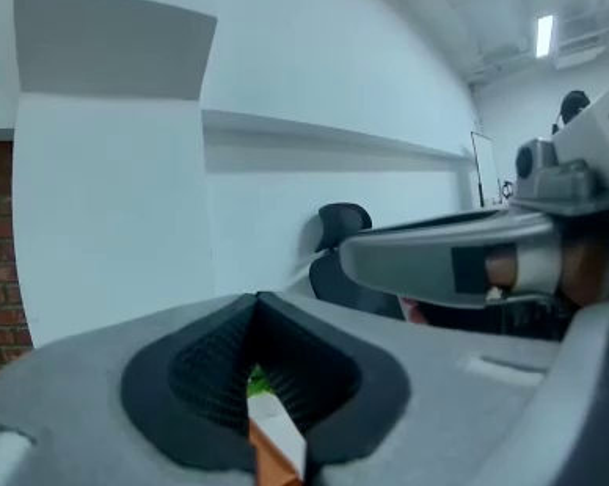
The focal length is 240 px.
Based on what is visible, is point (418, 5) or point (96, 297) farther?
point (418, 5)

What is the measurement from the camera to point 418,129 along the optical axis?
1.435 metres

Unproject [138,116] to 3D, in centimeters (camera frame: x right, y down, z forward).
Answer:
(-34.8, -25.5, 37.1)

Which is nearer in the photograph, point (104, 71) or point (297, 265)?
point (104, 71)

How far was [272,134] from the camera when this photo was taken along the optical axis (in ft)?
2.671

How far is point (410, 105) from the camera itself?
1368 mm

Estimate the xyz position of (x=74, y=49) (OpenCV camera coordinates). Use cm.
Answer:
(-41.3, -33.2, 20.5)

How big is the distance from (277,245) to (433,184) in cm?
180.3

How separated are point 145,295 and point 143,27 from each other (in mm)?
550

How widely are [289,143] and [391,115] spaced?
2.242 feet

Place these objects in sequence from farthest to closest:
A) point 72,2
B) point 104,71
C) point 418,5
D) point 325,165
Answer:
point 418,5, point 325,165, point 104,71, point 72,2

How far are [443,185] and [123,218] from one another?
2.623m

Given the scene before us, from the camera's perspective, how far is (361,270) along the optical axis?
0.421ft

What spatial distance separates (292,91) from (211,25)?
40.0 cm

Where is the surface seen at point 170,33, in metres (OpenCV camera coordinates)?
(-0.251, -0.400, 0.291)

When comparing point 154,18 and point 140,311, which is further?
point 140,311

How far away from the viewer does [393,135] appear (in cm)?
116.6

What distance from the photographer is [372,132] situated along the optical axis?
40.35 inches

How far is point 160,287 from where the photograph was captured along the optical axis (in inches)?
18.00

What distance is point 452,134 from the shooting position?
211.7cm

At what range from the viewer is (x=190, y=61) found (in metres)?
0.366

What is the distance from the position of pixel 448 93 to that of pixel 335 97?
231.2 centimetres

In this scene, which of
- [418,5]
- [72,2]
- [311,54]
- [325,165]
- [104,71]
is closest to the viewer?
[72,2]
